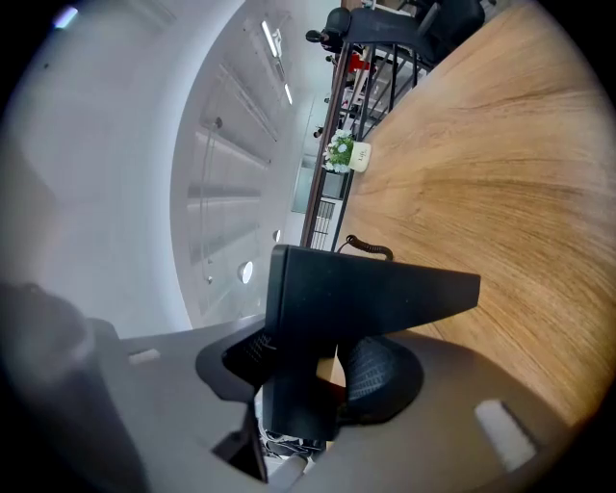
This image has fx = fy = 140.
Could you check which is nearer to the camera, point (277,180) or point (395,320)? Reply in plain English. Of point (277,180) and point (395,320), the one in front from the camera's view is point (395,320).
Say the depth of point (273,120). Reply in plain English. Point (273,120) appears at a camera distance of 3.69 m.
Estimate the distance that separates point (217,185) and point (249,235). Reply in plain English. Between point (217,185) and point (249,235), the distance is 2.19 m.
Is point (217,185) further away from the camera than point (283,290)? yep
